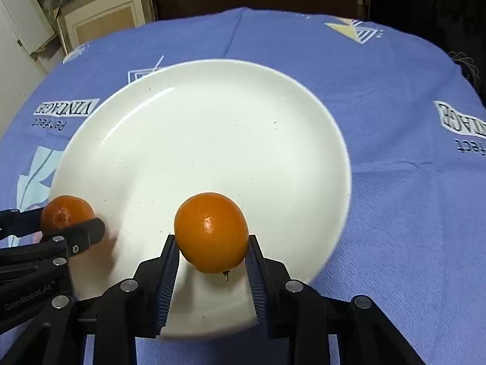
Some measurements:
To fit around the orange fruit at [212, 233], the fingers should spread 3.5 cm.
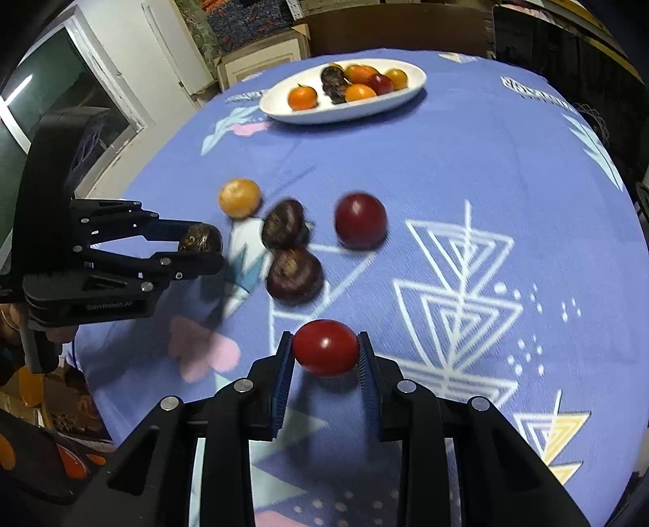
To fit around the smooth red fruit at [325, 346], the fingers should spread 2.9 cm.
